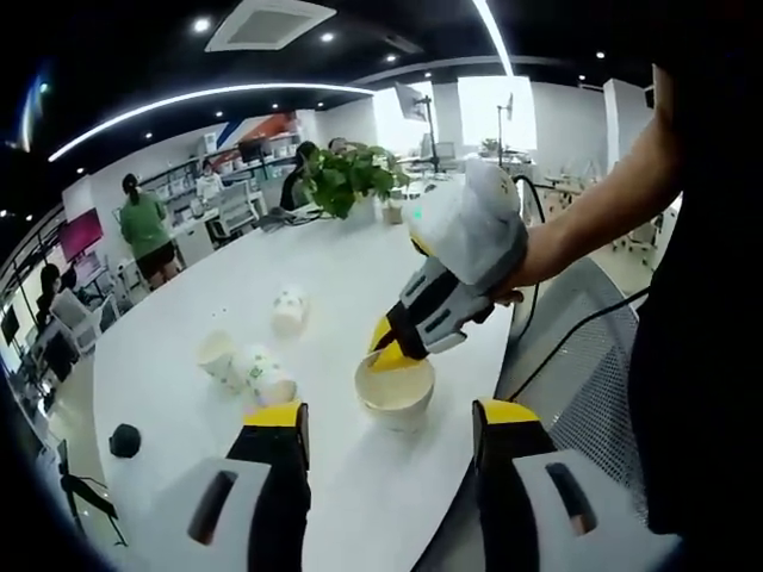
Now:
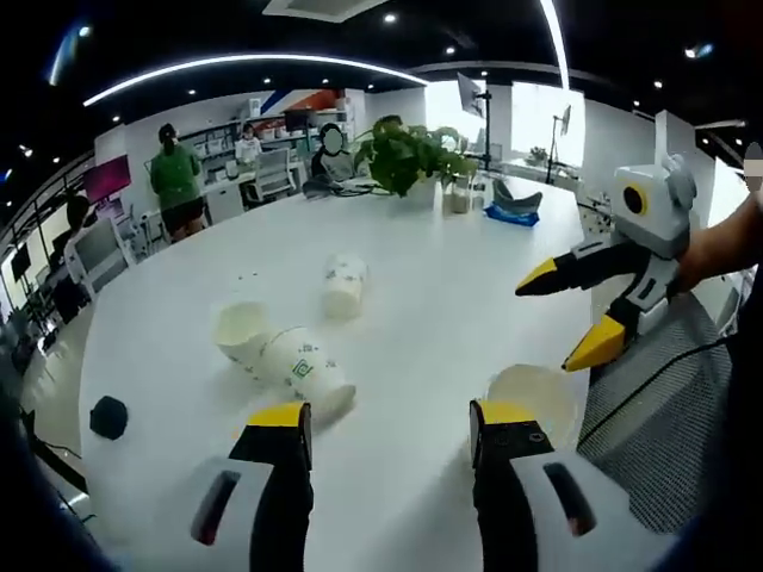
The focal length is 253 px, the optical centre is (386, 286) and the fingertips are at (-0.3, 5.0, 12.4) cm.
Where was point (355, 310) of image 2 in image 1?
[299, 327]
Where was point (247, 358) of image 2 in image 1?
[220, 371]
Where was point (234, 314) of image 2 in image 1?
[209, 341]
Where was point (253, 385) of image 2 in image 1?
[229, 393]
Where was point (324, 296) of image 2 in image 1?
[273, 319]
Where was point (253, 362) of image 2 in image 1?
[225, 374]
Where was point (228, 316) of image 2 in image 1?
[204, 343]
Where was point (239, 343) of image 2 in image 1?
[211, 361]
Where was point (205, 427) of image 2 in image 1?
[199, 434]
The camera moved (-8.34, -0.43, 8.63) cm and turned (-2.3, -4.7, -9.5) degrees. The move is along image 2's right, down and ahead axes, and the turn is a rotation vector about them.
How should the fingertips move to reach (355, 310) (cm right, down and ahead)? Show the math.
Match in image 1: (299, 327)
Lens distortion: too large to triangulate
Depth ≈ 35.3 cm
Right of the camera = (x − centre x) × depth / focal length = (355 − 386) × 35.3 / 253 = -4.3 cm
Down from the camera = (y − centre y) × depth / focal length = (310 − 286) × 35.3 / 253 = 3.3 cm
From the fingertips = (right, down, depth) − fingertips = (-4.3, 3.3, 35.3) − (-0.3, 5.0, 12.4) = (-4.0, -1.7, 22.9) cm
Would closing now pinch that exact spot? no
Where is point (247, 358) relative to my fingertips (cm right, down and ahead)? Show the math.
Match in image 1: (220, 371)
Lens distortion: too large to triangulate
Depth ≈ 22.4 cm
Right of the camera ≈ -14.4 cm
Down from the camera ≈ 7.4 cm
From the fingertips = (right, down, depth) − fingertips = (-14.4, 7.4, 22.4) − (-0.3, 5.0, 12.4) = (-14.1, 2.4, 10.0) cm
Would closing now pinch that exact spot? no
